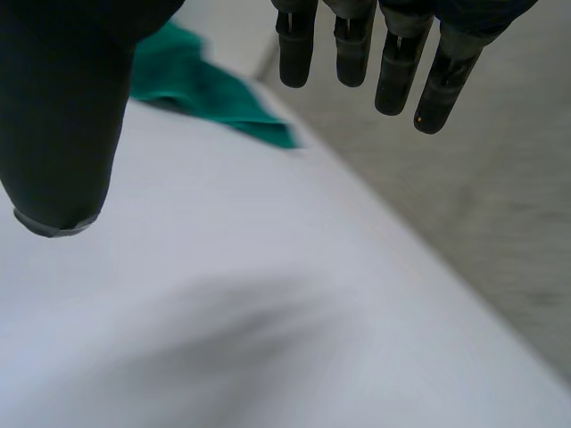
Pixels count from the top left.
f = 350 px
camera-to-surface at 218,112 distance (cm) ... 54
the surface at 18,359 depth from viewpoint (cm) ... 18
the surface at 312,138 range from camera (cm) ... 77
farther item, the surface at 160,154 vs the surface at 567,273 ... surface at 567,273
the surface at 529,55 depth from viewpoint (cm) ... 53
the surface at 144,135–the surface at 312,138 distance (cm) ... 43
